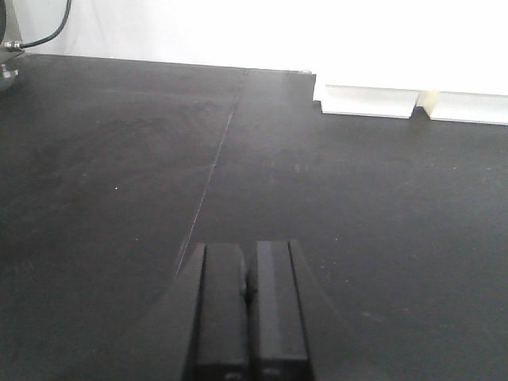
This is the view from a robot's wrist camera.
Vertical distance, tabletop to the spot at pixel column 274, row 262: 165 millimeters
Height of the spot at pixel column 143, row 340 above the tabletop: 172 millimeters
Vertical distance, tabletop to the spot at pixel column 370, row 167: 0 millimeters
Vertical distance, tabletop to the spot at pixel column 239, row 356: 169 millimeters
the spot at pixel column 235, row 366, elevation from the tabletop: 169 millimeters
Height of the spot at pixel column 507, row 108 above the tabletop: 30 millimeters
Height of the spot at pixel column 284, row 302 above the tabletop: 168 millimeters
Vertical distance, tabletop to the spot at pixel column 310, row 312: 169 millimeters
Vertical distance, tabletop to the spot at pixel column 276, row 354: 171 millimeters
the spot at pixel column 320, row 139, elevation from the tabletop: 0 millimeters
